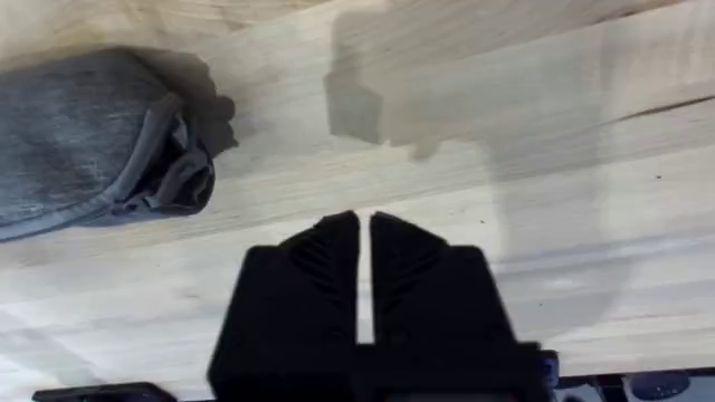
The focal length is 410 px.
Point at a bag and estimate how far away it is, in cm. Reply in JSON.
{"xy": [107, 165], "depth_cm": 18.7}
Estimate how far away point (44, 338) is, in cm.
46.3
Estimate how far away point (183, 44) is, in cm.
21.0
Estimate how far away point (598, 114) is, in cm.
22.5
